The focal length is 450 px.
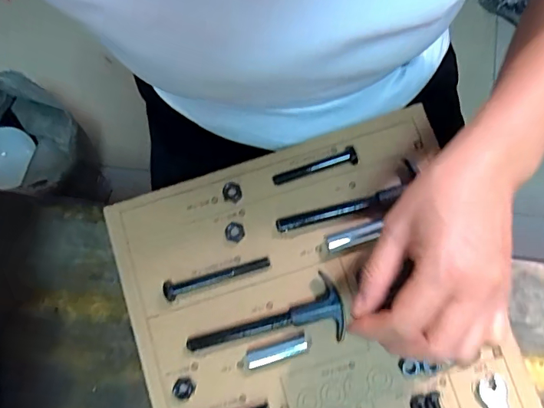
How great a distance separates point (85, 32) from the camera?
1.231 meters

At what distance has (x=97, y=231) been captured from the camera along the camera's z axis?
16.48 inches

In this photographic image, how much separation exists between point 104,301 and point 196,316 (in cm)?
8.3

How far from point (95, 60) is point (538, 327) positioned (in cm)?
125.1

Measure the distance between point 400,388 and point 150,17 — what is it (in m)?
0.325

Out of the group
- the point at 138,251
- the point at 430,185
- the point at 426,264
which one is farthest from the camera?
the point at 138,251

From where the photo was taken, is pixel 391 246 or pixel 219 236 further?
pixel 219 236

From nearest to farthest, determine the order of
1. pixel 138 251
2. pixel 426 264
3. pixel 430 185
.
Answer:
pixel 426 264 < pixel 430 185 < pixel 138 251

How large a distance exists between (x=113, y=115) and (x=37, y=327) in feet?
3.034

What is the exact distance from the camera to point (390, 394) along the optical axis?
36.5cm

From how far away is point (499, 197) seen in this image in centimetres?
27.4

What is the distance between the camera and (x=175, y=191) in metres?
0.416

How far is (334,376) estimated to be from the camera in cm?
37.3

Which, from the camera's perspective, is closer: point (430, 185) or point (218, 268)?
point (430, 185)

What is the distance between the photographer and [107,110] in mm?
1235

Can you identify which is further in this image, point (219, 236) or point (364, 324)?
point (219, 236)

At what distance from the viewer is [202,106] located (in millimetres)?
495

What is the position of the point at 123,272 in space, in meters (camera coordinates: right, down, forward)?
(-0.128, 0.060, 0.404)

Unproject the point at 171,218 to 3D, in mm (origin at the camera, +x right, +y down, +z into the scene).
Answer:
(-89, 13, 411)

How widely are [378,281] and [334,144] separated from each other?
6.43 inches

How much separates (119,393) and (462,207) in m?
0.317

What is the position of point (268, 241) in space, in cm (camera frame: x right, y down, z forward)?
(-0.2, 3.2, 39.6)

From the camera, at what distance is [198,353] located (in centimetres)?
38.7
